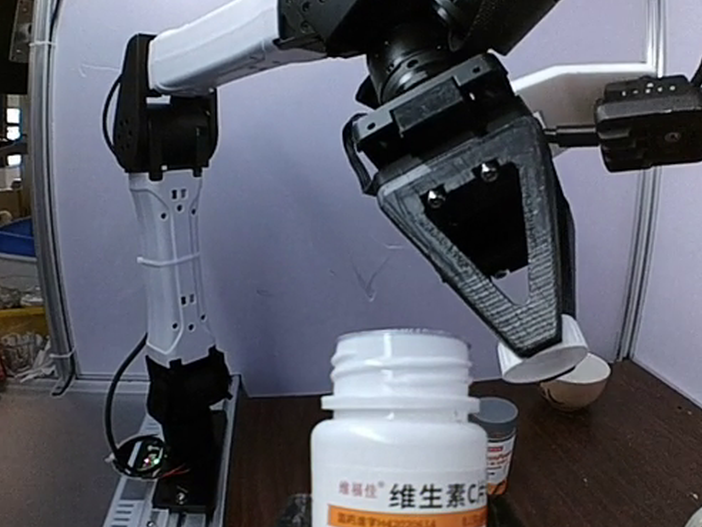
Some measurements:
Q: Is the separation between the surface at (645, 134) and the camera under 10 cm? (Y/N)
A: N
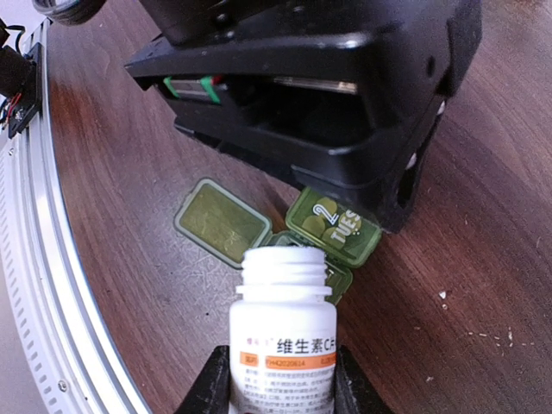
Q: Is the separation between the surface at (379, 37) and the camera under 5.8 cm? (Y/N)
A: Y
